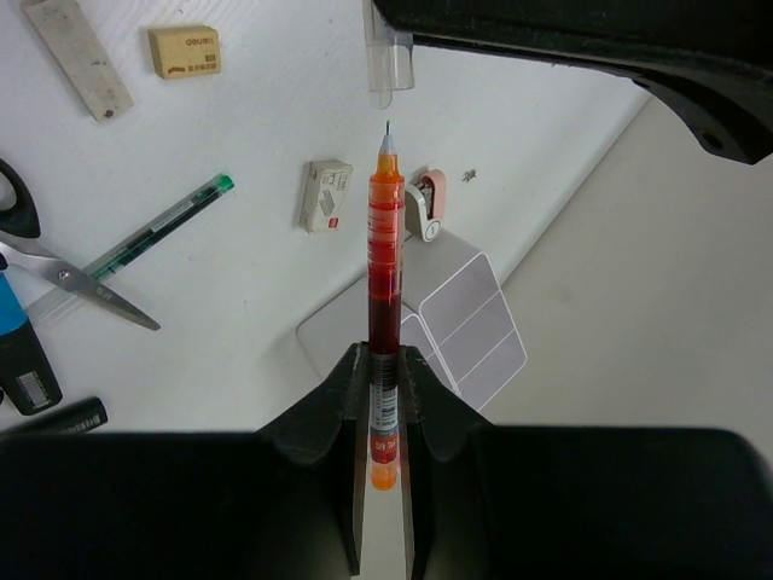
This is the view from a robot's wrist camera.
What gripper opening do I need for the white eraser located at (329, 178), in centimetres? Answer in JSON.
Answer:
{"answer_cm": 3.1}
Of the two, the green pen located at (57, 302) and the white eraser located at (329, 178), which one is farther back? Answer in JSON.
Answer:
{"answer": "white eraser"}
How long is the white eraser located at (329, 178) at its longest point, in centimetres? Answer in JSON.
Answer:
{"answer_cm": 5.5}
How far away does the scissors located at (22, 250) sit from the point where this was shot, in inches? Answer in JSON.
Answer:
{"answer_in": 9.5}
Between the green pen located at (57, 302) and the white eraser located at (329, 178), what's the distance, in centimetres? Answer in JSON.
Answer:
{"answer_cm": 19.1}
